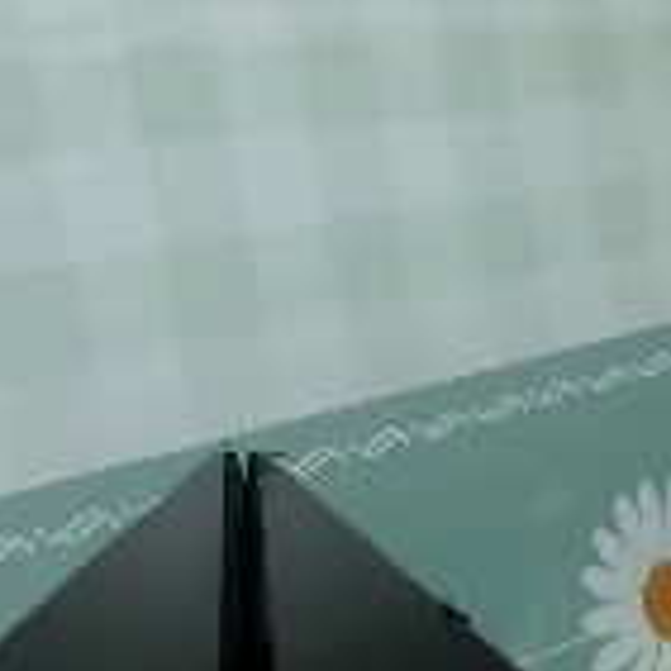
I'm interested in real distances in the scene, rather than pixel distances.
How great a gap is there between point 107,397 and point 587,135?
28.3 cm

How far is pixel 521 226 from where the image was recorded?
0.545 metres

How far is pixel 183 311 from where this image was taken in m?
0.447

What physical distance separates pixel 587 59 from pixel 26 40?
288mm

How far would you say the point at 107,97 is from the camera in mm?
437

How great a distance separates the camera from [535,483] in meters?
0.538

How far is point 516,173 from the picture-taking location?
0.546 m

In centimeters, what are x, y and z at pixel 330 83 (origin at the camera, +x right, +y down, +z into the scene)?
(-0.2, -10.9, 49.3)

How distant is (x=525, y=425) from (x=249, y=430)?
0.476ft

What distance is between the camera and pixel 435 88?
0.524 meters

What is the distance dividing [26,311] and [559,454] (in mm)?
264

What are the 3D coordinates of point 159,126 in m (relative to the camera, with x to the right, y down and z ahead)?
(-0.069, -0.083, 0.448)

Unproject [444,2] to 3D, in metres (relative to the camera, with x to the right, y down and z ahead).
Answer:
(0.050, -0.154, 0.530)

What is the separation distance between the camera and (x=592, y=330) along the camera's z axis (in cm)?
56.5

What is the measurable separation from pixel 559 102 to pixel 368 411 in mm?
189

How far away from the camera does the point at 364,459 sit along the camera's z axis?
0.488 m

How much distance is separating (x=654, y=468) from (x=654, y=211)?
0.130 m

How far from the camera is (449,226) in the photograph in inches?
20.57
